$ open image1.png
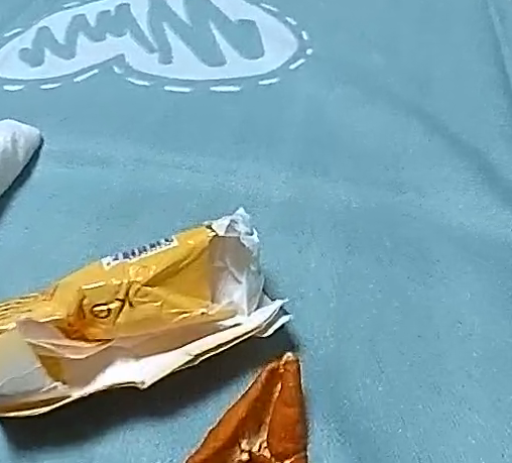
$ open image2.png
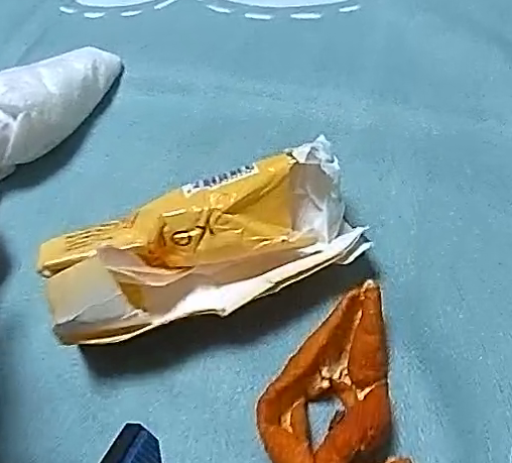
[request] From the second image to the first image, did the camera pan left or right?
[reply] right
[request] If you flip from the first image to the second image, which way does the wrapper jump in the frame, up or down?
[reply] up
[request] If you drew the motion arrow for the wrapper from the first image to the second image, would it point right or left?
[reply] right
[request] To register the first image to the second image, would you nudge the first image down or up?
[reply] up
